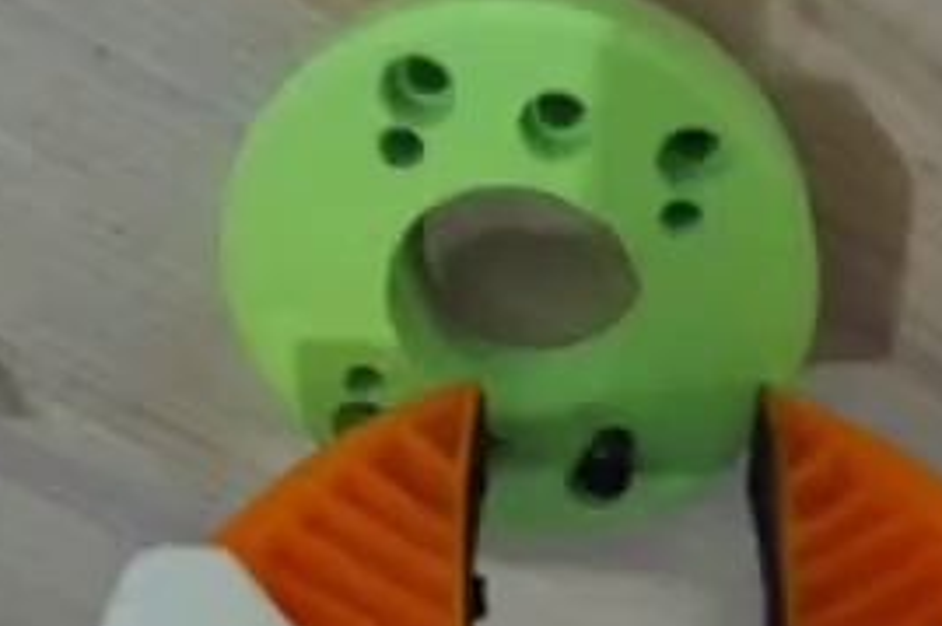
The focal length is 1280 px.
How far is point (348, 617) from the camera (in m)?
0.160
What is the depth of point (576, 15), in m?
0.183
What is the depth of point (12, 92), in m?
0.195
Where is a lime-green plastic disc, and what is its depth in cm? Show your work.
Pixel: (418, 117)
Edge pixels: (264, 113), (796, 373)
Size in pixels = √((796 − 264)² + (373 − 113)²) = 592 px
Actual size ≈ 8.5 cm
Distance = focal length × actual size / size in pixels = 1280 × 8.5 / 592 = 18.4 cm
